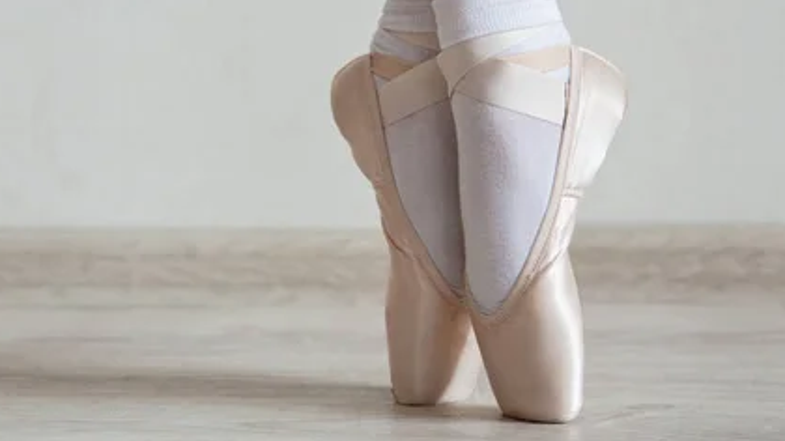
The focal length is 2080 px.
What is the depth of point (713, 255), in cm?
177.3
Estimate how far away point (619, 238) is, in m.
1.78
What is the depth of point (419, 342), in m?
1.26
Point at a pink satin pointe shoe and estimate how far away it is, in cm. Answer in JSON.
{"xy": [546, 273], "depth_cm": 120.1}
